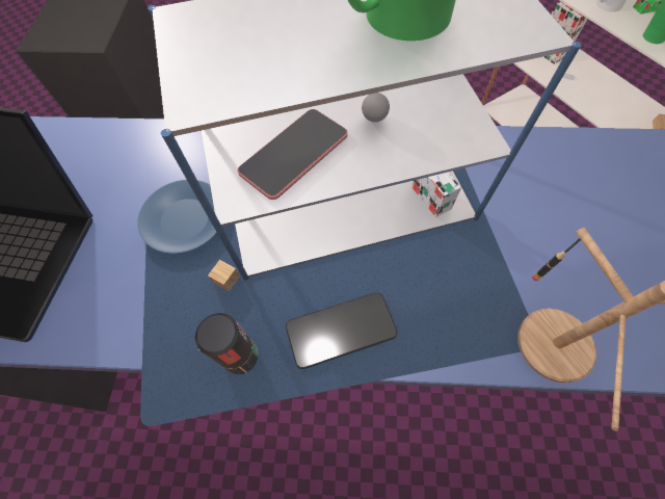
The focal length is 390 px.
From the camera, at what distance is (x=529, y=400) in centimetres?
136.4

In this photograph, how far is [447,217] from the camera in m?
0.690

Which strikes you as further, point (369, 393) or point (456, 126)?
point (369, 393)

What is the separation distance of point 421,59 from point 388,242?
0.336 metres

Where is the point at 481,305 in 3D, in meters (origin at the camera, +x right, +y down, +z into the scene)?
(0.236, 0.088, 0.623)

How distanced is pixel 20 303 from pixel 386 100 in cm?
64.8

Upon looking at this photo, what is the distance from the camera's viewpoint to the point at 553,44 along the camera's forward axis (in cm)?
39.8

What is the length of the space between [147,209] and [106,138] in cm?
22.4

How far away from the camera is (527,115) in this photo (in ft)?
5.327

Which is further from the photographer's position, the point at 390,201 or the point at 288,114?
the point at 390,201

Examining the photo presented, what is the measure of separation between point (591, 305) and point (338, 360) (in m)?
0.409

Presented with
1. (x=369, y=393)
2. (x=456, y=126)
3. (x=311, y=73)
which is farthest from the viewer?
(x=369, y=393)

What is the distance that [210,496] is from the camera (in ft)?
4.113

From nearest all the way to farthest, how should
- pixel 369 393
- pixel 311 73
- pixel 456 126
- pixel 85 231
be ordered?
pixel 311 73
pixel 456 126
pixel 85 231
pixel 369 393

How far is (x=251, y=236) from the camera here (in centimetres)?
68.1

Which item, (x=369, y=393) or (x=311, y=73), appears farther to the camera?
(x=369, y=393)

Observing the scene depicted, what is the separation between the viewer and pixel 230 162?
54.6 centimetres

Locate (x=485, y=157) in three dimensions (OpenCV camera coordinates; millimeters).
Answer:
(211, -127, 542)

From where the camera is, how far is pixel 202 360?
59.3 centimetres

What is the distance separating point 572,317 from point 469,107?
1.157ft

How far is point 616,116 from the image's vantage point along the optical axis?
1.280 metres

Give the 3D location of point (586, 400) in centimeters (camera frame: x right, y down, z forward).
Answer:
(87.8, 52.3, 136.0)

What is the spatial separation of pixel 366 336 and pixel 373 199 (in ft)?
0.825
